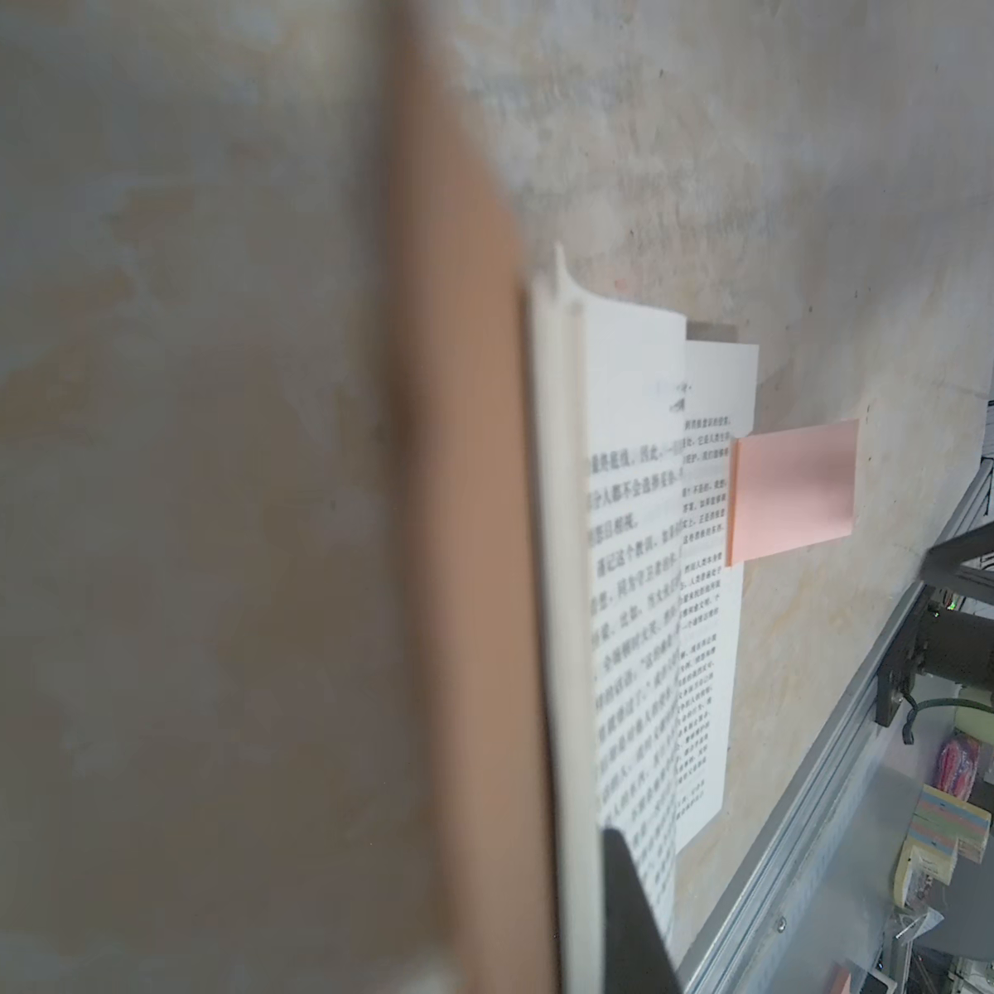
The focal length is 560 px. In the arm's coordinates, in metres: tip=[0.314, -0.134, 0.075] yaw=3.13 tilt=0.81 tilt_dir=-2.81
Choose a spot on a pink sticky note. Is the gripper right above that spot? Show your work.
Pink sticky note: pixel (793, 502)
Going straight down, the gripper lands at: (376, 693)
Error right in the image ≈ 0.172 m
Error up in the image ≈ 0.023 m
Image right, in the arm's axes = (cos(yaw), sin(yaw)) = (cos(3.13), sin(3.13)) = (-1.000, 0.012)
Image up, in the arm's axes = (-sin(yaw), cos(yaw)) = (-0.012, -1.000)
Move = error right · image right + error up · image up = 0.172 · (-1.000, 0.012) + 0.023 · (-0.012, -1.000) = (-0.172, -0.021) m
Goal = tip + move = (0.314, -0.134) + (-0.172, -0.021) = (0.142, -0.155) m
Length of the move = √((-0.172)² + (-0.021)²) = 0.173 m
Lined up (within 0.02 m)? 0.173 ≥ 0.02, so no
